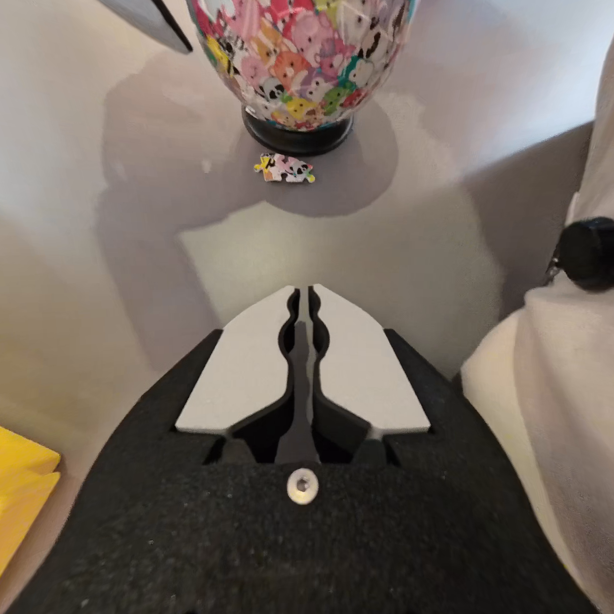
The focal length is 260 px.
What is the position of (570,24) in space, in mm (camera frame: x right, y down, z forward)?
(263, -283, 258)

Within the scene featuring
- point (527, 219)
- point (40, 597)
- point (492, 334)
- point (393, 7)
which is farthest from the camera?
point (527, 219)

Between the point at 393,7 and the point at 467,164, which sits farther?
the point at 467,164

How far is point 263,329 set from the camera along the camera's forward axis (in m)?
0.095

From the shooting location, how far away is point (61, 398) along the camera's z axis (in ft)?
0.488

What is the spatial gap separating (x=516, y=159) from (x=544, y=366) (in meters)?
0.187

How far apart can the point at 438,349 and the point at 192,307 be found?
6.42 inches

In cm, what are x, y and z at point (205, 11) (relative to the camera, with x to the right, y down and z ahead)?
(-4.7, -13.6, 11.9)

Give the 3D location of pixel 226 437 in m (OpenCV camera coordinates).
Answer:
(-0.019, 0.031, 0.061)

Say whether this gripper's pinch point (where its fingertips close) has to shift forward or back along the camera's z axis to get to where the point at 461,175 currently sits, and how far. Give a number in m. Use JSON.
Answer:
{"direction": "forward", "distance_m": 0.062}

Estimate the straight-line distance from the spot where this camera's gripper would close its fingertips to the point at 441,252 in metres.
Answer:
0.113

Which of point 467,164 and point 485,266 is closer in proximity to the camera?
point 485,266

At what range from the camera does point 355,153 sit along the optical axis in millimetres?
205

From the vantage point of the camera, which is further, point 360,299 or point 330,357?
point 360,299

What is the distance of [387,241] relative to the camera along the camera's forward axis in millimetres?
187

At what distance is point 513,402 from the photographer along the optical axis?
13.4cm

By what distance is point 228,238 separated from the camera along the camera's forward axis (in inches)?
7.10

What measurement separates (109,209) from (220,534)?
21.3cm

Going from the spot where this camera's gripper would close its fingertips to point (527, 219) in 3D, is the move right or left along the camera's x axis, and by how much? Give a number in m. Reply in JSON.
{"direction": "right", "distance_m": 0.171}

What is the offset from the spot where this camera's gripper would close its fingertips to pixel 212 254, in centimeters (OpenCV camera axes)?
(-6.3, -2.6, 3.3)

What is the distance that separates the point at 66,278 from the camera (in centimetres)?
16.6

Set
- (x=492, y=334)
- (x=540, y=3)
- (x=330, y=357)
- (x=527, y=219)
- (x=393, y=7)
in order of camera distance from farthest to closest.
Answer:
(x=540, y=3) → (x=527, y=219) → (x=492, y=334) → (x=393, y=7) → (x=330, y=357)

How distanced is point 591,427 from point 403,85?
0.273 m

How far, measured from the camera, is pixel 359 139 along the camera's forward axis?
0.208 meters

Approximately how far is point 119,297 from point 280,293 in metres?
0.119

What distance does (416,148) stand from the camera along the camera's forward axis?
209 millimetres

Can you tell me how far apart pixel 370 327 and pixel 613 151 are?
177 millimetres
